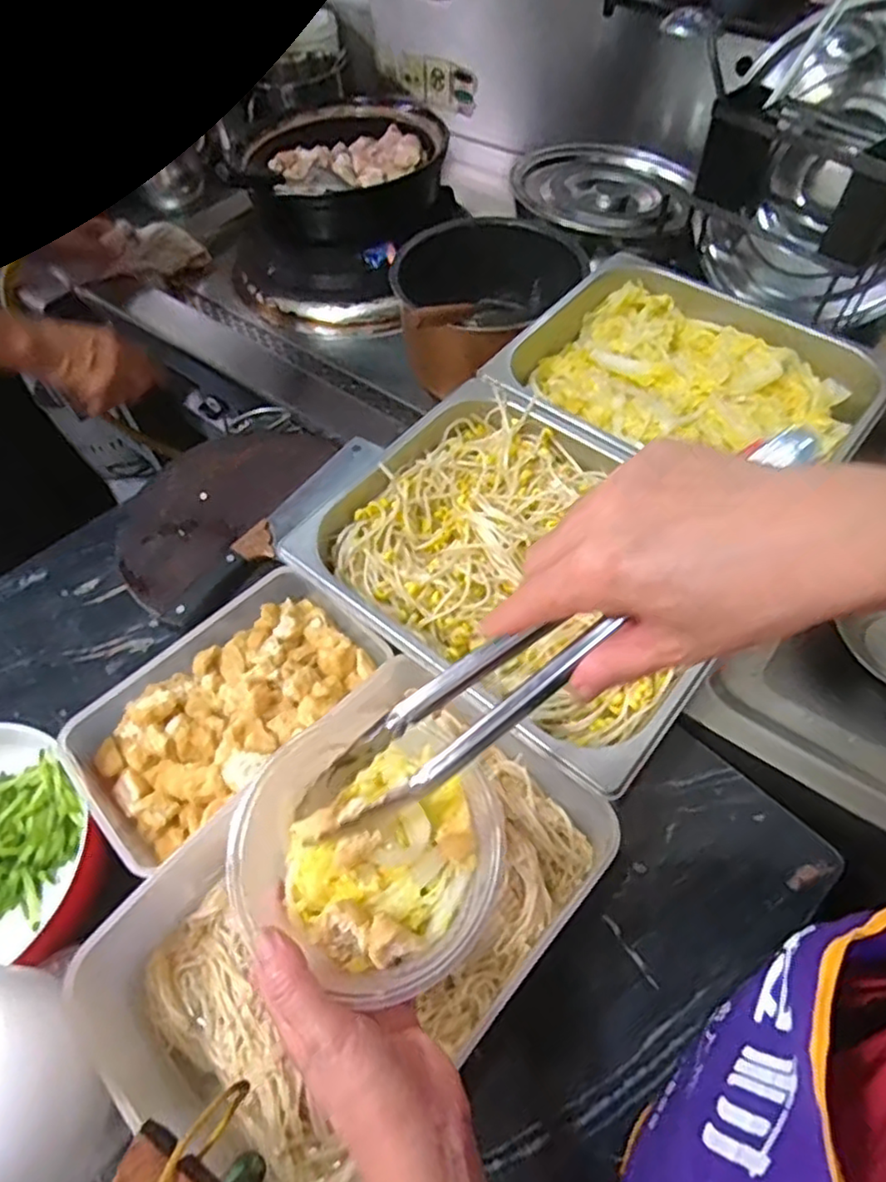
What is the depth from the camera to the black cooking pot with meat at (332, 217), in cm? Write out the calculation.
Edges: (226, 181), (441, 181)
Real size across the line of sight ~ 33.2 cm
Size in pixels = 441 - 226 = 215 px
Focal length ~ 660 px
Distance from the camera = focal length * real size / size in pixels = 660 * 33.2 / 215 = 101.9 cm
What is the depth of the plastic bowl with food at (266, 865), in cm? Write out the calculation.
Edges: (477, 767), (311, 974)
Real size across the line of sight ~ 14.7 cm
Size in pixels = sqrt((477 - 311)**2 + (974 - 767)**2) = 265 px
Distance from the camera = focal length * real size / size in pixels = 660 * 14.7 / 265 = 36.6 cm
